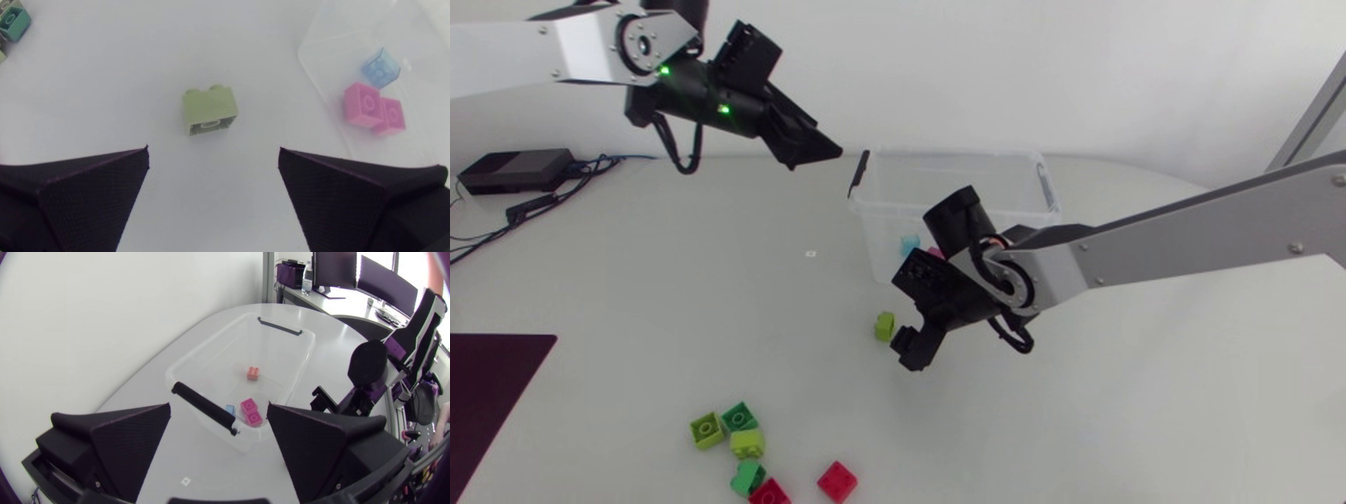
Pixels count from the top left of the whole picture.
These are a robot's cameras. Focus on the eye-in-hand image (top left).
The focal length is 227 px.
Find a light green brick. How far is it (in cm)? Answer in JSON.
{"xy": [210, 114], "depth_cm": 13.2}
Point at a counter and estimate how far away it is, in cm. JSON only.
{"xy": [156, 18], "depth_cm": 19.5}
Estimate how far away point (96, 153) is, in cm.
14.0
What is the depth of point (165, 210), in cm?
13.3
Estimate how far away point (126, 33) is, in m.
0.184
